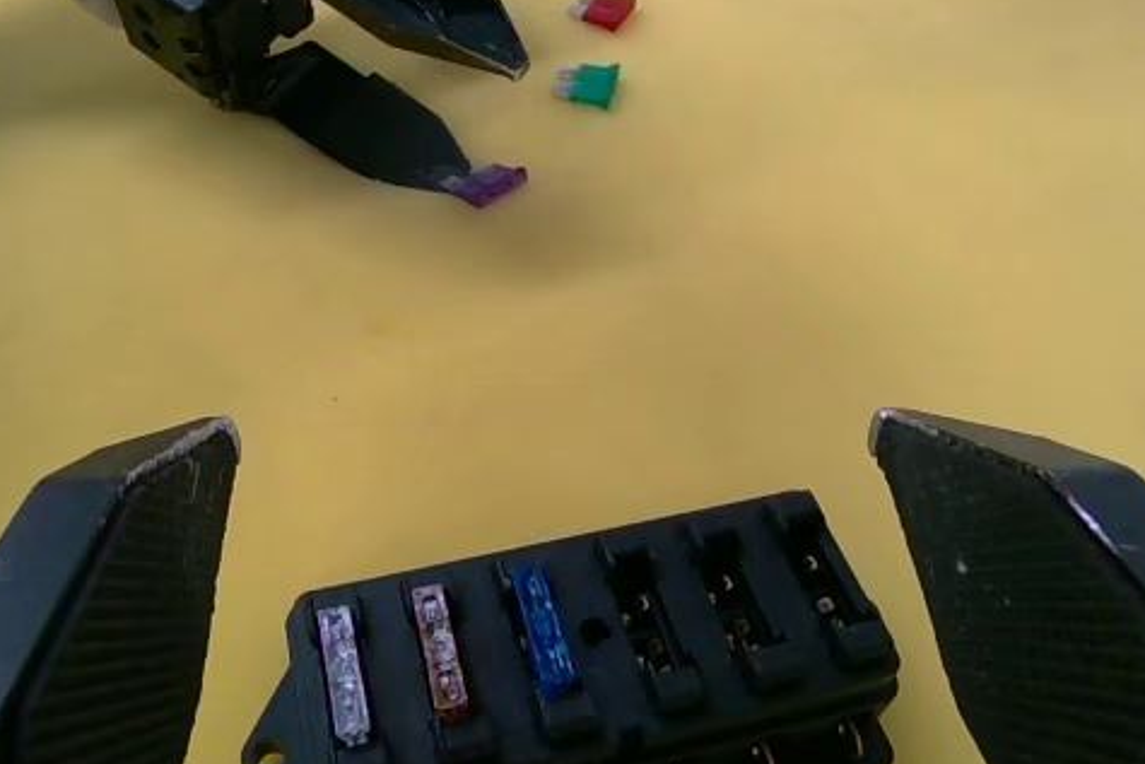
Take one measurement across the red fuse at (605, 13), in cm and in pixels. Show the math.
Real span ≈ 2.1 cm
Opposite edges: (570, 13), (630, 13)
Apparent span = 630 - 570 = 60 px
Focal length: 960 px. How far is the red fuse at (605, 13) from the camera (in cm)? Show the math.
Depth = focal length * real span / apparent span = 960 * 2.1 / 60 = 33.6 cm
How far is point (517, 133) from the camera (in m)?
0.279
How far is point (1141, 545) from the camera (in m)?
0.068
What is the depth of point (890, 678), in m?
0.149
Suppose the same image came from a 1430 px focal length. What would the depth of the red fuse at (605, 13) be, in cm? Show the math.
Depth = focal length * real span / apparent span = 1430 * 2.1 / 60 = 50.0 cm
